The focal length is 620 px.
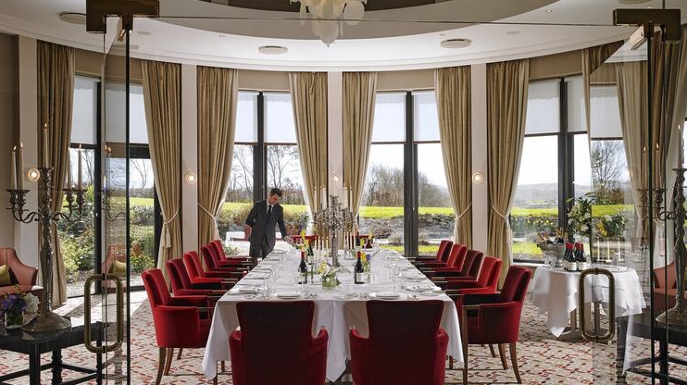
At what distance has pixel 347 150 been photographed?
10.5 m

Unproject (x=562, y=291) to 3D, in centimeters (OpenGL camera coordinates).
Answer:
(221, -101, -626)

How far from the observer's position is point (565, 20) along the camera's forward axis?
770 centimetres

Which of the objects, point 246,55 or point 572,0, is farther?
point 246,55

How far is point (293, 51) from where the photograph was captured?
30.9ft

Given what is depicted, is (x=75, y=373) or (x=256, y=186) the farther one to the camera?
(x=256, y=186)

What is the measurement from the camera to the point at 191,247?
10070 millimetres

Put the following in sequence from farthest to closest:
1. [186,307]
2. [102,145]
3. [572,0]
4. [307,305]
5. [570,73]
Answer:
1. [570,73]
2. [572,0]
3. [186,307]
4. [307,305]
5. [102,145]

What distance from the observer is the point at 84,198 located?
5.02 metres

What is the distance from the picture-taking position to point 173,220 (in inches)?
389

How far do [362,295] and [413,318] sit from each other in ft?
3.36

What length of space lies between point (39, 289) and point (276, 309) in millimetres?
3916

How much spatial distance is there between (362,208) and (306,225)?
103cm

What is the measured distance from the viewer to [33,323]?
4304 mm

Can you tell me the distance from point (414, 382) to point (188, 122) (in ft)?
23.7

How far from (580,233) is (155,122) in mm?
5569

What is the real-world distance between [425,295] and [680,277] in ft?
5.98

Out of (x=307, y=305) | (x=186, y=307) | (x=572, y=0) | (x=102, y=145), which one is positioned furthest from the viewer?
(x=572, y=0)

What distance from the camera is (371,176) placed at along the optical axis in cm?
1079

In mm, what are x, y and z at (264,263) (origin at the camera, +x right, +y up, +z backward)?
(-936, -837, -7278)

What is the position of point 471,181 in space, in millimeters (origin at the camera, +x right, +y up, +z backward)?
(2103, 175, -10132)

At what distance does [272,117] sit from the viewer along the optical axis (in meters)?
10.8

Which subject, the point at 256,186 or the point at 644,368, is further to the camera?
the point at 256,186
